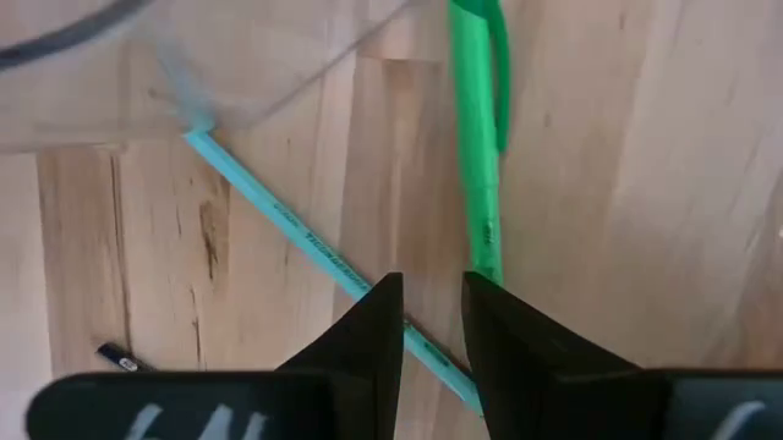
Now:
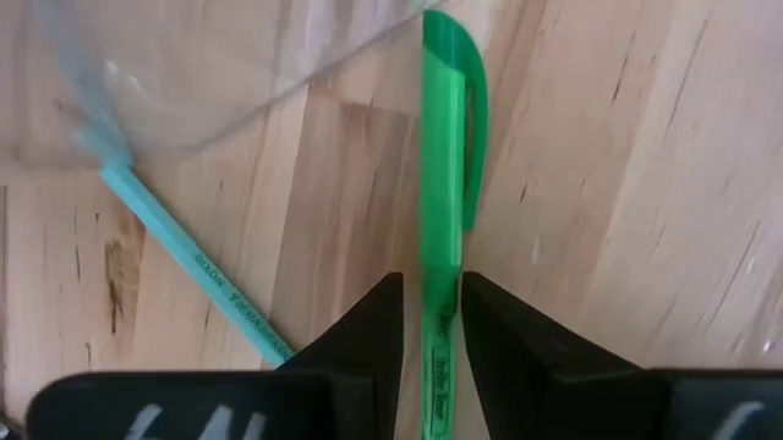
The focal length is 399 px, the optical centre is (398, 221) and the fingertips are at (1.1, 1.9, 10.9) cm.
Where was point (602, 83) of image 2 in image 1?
[608, 16]
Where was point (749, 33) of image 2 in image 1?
out of view
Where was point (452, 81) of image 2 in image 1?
[476, 25]
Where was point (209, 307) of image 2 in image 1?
[288, 246]
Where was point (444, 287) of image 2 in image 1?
[486, 202]
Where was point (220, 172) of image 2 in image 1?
[287, 132]
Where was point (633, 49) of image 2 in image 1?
out of view
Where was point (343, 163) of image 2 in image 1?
[390, 112]
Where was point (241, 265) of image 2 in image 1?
[312, 209]
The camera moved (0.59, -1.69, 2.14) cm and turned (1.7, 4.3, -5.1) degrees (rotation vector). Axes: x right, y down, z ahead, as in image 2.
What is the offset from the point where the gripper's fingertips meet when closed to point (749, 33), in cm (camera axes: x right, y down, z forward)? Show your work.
In image 1: out of view, so can't triangulate
Depth: about 9.8 cm
Right of the camera = (x - centre x) * depth / focal length = (749 - 398) * 9.8 / 399 = 8.6 cm
Down from the camera = (y - centre y) * depth / focal length = (33 - 221) * 9.8 / 399 = -4.6 cm
Offset = (right, down, depth) - fingertips = (8.6, -4.6, 9.8) - (1.1, 1.9, 10.9) = (7.5, -6.5, -1.1) cm
Between the fingers? no
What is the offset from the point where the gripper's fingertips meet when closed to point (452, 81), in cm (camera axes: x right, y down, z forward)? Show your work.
In image 1: (476, 25)
Lens distortion: small
Corrected for the turn = (476, 25) rotated by (-1.7, -4.3, 5.1) degrees = (461, 48)
Shift in y = 48 - 81 = -33 px
Pixels from centre = 48 - 221 = -173 px
Depth = (focal length * move down - pixels from centre * move ahead) / shift = (399 * (-1.69) - (-173) * 2.14) / (-33) = (-674.31 - (-370.22)) / (-33) = -304.09 / (-33) = 9.2 cm
Right of the camera = (x - centre x) * depth / focal length = (452 - 398) * 9.2 / 399 = 1.2 cm
Down from the camera = (y - centre y) * depth / focal length = (81 - 221) * 9.2 / 399 = -3.2 cm
Offset = (right, down, depth) - fingertips = (1.2, -3.2, 9.2) - (1.1, 1.9, 10.9) = (0.1, -5.1, -1.7) cm
Between the fingers? no
